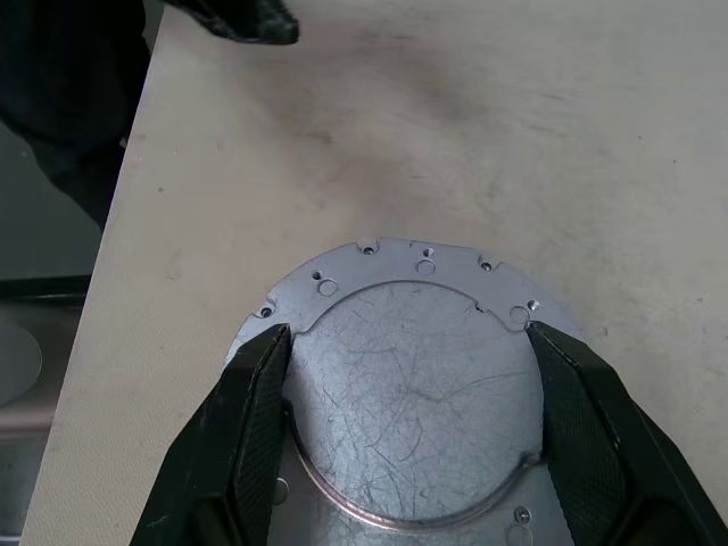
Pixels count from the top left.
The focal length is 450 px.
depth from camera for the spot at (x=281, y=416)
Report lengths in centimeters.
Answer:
9.3cm
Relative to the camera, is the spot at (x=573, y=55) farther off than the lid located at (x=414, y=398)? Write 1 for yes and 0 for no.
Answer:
1
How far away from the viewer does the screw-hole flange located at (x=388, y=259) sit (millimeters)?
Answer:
112mm
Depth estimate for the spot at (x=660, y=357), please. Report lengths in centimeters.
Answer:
13.6cm
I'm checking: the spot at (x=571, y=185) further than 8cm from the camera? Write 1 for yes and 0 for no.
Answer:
1
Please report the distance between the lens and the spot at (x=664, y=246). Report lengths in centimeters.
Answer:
15.7cm
